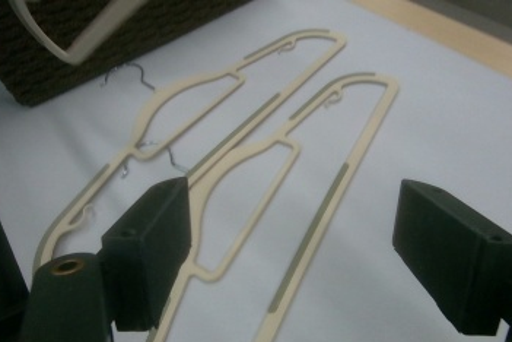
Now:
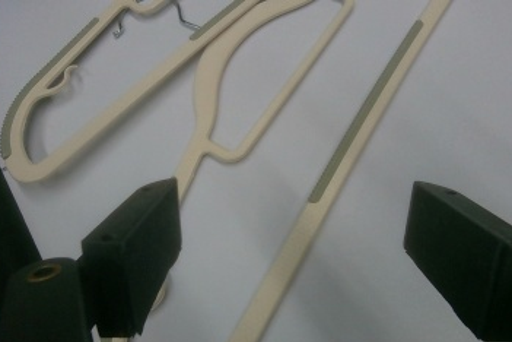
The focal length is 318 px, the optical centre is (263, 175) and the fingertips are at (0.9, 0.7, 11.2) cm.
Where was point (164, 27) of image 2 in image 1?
[158, 168]
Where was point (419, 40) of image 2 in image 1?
[347, 176]
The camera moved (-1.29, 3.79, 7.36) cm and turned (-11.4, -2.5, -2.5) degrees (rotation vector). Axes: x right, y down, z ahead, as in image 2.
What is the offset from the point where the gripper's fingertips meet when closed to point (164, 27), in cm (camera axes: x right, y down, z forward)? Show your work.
Same point in image 1: (158, 168)
Lens distortion: small
Without the rotation = (158, 168) rotated by (11.4, 2.5, 2.5) degrees = (173, 100)
Disparity in y = 100 - 27 = 73 px
Pixels from centre = 100 - 175 = -75 px
Depth = (focal length * move down - pixels from centre * move ahead) / disparity = (318 * 3.79 - (-75) * 7.36) / 73 = (1205.22 - (-552)) / 73 = 1757.22 / 73 = 24.1 cm
Right of the camera = (x - centre x) * depth / focal length = (164 - 263) * 24.1 / 318 = -7.5 cm
Down from the camera = (y - centre y) * depth / focal length = (27 - 175) * 24.1 / 318 = -11.2 cm
From the fingertips = (right, down, depth) - fingertips = (-7.5, -11.2, 24.1) - (0.9, 0.7, 11.2) = (-8.4, -11.9, 12.9) cm
Between the fingers? no
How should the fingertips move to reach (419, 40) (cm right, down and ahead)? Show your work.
Same point in image 1: (347, 176)
Lens distortion: small
Without the rotation = (347, 176) rotated by (11.4, 2.5, 2.5) degrees = (365, 116)
Disparity in y = 116 - 40 = 76 px
Pixels from centre = 116 - 175 = -59 px
Depth = (focal length * move down - pixels from centre * move ahead) / disparity = (318 * 3.79 - (-59) * 7.36) / 76 = (1205.22 - (-434.24)) / 76 = 1639.46 / 76 = 21.6 cm
Right of the camera = (x - centre x) * depth / focal length = (419 - 263) * 21.6 / 318 = 10.6 cm
Down from the camera = (y - centre y) * depth / focal length = (40 - 175) * 21.6 / 318 = -9.2 cm
From the fingertips = (right, down, depth) - fingertips = (10.6, -9.2, 21.6) - (0.9, 0.7, 11.2) = (9.7, -9.9, 10.4) cm
Between the fingers? no
